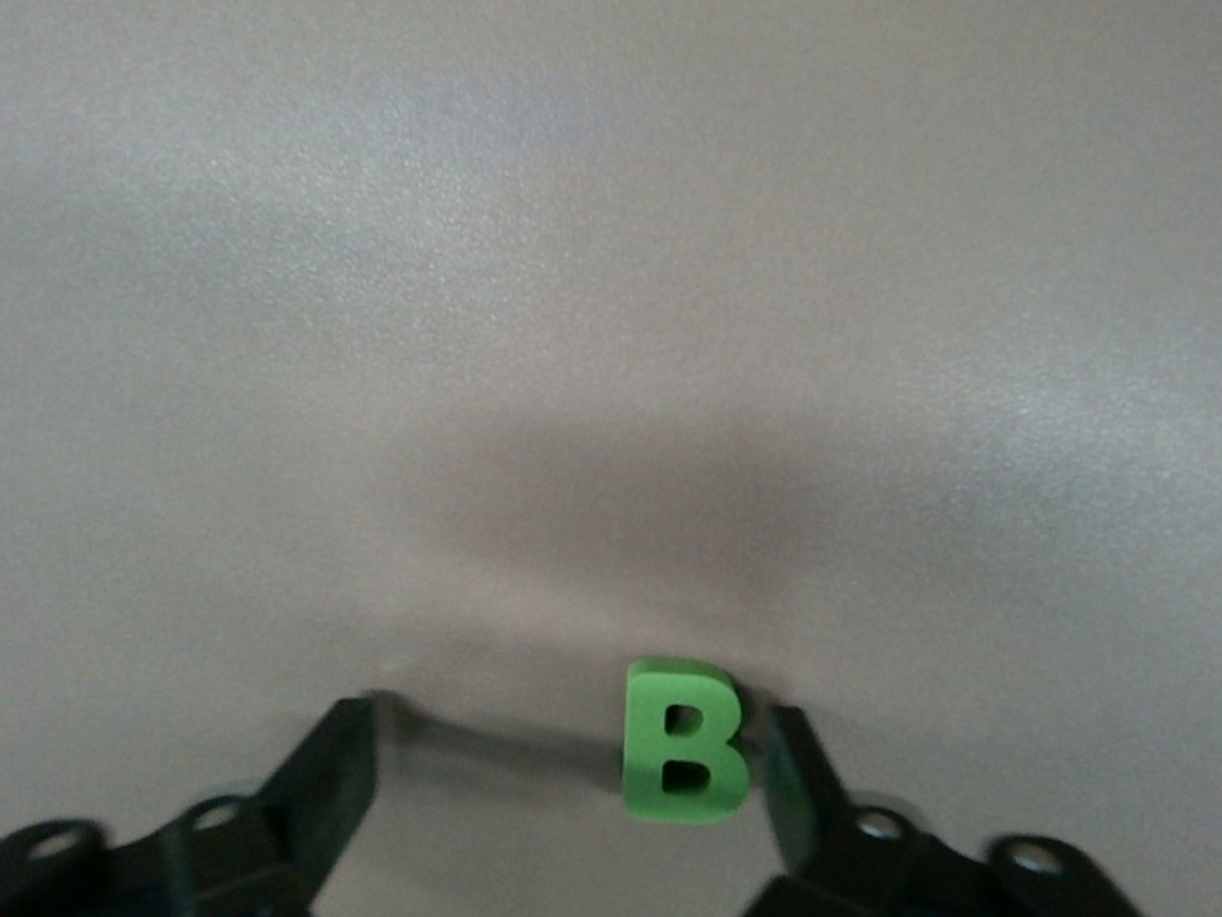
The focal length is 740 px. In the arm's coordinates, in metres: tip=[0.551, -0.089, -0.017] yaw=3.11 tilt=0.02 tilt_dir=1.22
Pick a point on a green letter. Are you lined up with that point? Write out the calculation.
Green letter: at (684, 765)
Spot straight below the gripper: (570, 746)
Gap right in the image ≈ 0.024 m
Gap up in the image ≈ 0.002 m
Image right, in the arm's axes = (cos(yaw), sin(yaw)) = (cos(3.11), sin(3.11)) = (-1.000, 0.032)
Image up, in the arm's axes = (-sin(yaw), cos(yaw)) = (-0.032, -1.000)
Move = gap right × image right + gap up × image up = 0.024 × (-1.000, 0.032) + 0.002 × (-0.032, -1.000) = (-0.024, -0.001) m
Target = tip + move = (0.551, -0.089) + (-0.024, -0.001) = (0.527, -0.090) m
Length of the move = √((-0.024)² + (-0.001)²) = 0.024 m
Lined up (within 0.02 m)? 0.024 ≥ 0.02, so no
